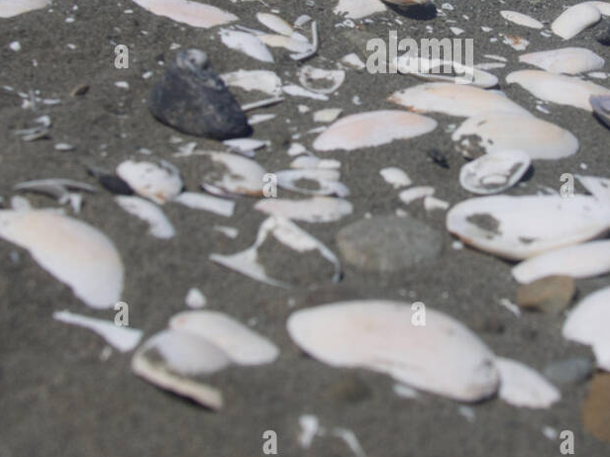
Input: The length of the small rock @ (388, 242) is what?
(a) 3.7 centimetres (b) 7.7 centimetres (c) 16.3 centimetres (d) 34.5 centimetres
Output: a
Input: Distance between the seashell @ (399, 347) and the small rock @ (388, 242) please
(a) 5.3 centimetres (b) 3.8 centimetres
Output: a
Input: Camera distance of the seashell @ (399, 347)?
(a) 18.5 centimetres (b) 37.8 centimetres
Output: b
